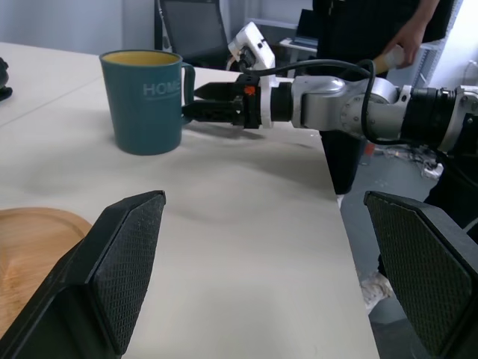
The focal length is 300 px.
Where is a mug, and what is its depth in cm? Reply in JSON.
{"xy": [142, 78], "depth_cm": 28.2}
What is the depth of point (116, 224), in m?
0.071
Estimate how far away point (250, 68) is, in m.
0.343
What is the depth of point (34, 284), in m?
0.177
